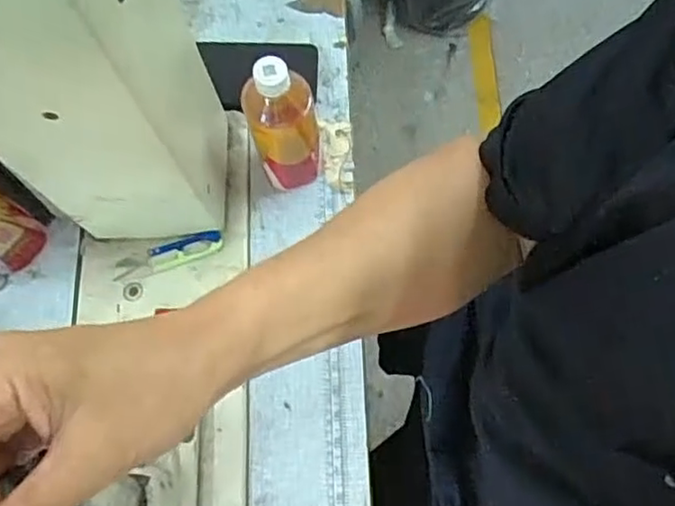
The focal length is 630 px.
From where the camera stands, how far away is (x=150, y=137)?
18.93 inches

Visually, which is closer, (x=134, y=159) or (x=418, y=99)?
(x=134, y=159)

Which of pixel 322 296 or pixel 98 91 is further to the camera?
pixel 98 91

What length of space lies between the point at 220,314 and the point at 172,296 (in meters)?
0.404

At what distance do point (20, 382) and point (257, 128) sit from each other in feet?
1.276

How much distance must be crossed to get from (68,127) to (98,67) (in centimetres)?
7.8

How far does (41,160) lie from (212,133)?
20.1 centimetres

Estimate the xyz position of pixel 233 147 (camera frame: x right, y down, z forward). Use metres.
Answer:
(-0.118, -0.122, 0.727)

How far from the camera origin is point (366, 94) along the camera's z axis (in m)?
1.473

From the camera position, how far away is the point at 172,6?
550mm

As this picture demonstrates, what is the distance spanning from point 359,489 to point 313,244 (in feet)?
1.193

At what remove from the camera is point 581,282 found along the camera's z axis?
0.310m

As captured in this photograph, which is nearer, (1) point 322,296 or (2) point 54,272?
(1) point 322,296

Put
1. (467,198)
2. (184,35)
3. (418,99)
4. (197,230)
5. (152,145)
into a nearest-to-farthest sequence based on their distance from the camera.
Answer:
(467,198) → (152,145) → (184,35) → (197,230) → (418,99)

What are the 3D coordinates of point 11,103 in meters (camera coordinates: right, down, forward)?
(-0.221, -0.102, 0.437)

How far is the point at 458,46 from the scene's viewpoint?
157.3 centimetres

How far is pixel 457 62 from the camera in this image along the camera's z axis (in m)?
1.463

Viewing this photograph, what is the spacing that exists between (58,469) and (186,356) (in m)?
0.060

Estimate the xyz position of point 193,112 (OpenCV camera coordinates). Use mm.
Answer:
(-145, -142, 640)

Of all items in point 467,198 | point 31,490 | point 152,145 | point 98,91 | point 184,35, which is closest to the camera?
point 31,490

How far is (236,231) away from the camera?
691 mm

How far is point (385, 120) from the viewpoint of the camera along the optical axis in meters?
1.483

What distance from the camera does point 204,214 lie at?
0.642 meters
